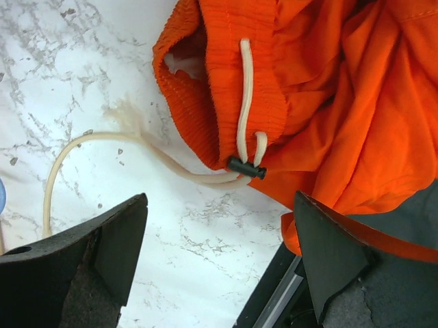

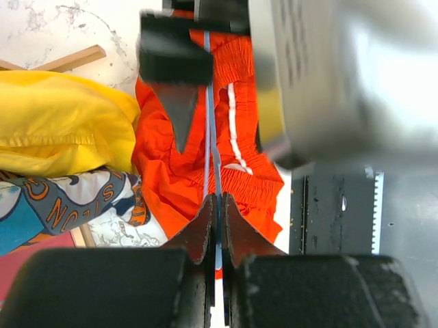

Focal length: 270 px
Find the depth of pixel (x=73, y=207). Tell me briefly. The depth at pixel (x=73, y=207) is 22.2 cm.
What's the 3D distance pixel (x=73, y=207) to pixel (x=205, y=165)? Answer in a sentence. Measured in 3D, the distance from pixel (x=73, y=207) to pixel (x=205, y=165) is 23.0 cm.
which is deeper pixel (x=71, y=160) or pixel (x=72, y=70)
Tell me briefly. For pixel (x=71, y=160) versus pixel (x=72, y=70), the deeper object is pixel (x=72, y=70).
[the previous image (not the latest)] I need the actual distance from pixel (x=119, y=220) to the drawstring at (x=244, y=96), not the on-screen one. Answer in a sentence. A straight line from pixel (x=119, y=220) to the drawstring at (x=244, y=96) would be 9.1 cm long.
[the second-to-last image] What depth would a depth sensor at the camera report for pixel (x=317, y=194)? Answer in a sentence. Seen from the camera, pixel (x=317, y=194) lies at a depth of 16.7 cm.
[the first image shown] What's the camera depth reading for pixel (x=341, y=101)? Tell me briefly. Pixel (x=341, y=101) appears at a camera distance of 15.0 cm.
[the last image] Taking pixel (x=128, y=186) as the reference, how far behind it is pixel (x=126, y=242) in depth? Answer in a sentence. Relative to the camera, pixel (x=126, y=242) is deeper than pixel (x=128, y=186) by 16.0 cm.
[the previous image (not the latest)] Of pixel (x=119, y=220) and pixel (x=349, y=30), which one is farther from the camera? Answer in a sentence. Comparing pixel (x=349, y=30) with pixel (x=119, y=220), the object at greater depth is pixel (x=349, y=30).
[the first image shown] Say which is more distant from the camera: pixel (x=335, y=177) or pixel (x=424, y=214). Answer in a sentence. Out of pixel (x=335, y=177) and pixel (x=424, y=214), the one further from the camera is pixel (x=424, y=214).
